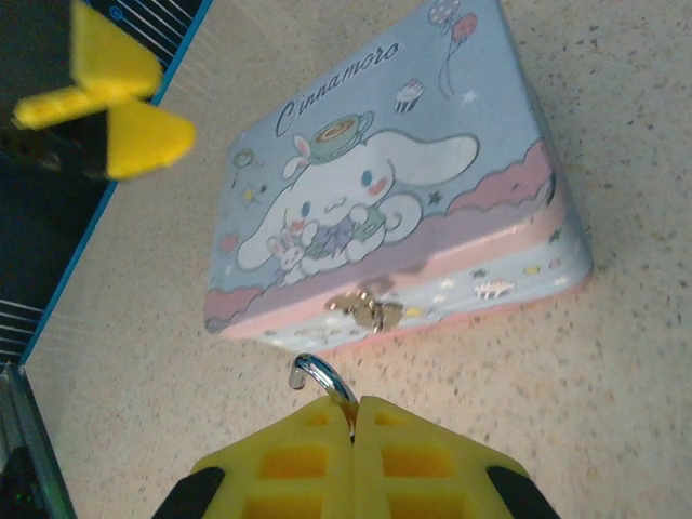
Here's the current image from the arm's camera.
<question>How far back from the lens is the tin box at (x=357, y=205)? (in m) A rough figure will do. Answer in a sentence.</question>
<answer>It's 0.17 m away.</answer>
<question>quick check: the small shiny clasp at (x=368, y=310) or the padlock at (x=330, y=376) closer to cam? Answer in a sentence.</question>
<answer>That's the padlock.</answer>
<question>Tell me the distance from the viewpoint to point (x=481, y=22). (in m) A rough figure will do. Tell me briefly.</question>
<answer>0.17 m.</answer>
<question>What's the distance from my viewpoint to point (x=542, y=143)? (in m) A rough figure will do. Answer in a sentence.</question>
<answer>Point (x=542, y=143) sits about 0.13 m away.</answer>
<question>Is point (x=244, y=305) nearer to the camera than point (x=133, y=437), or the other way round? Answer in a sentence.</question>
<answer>Point (x=244, y=305) is closest.</answer>
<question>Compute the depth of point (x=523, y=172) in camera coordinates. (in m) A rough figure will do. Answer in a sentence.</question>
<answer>It's about 0.13 m away.</answer>
